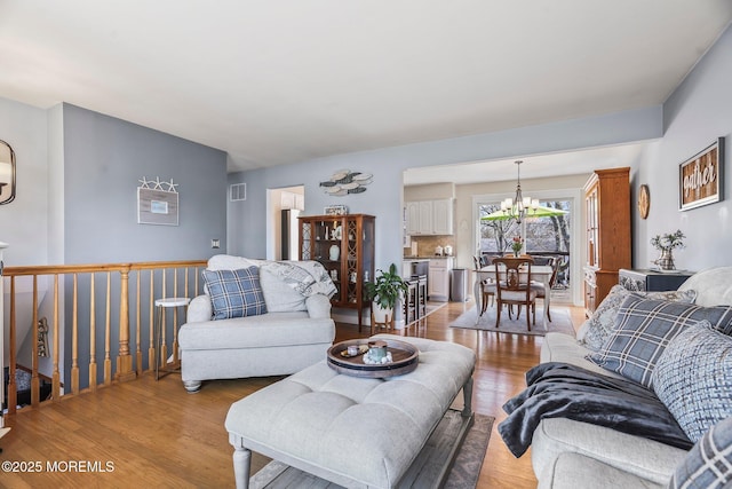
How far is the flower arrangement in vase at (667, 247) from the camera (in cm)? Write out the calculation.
Opposite edges: (668, 232), (668, 270)
Physical size ≈ 29.0 cm
Size in the image = 270 - 232 = 38 px
Focal length ≈ 350 px
Distance = focal length * physical size / size in the image = 350 * 29.0 / 38 = 267.1 cm
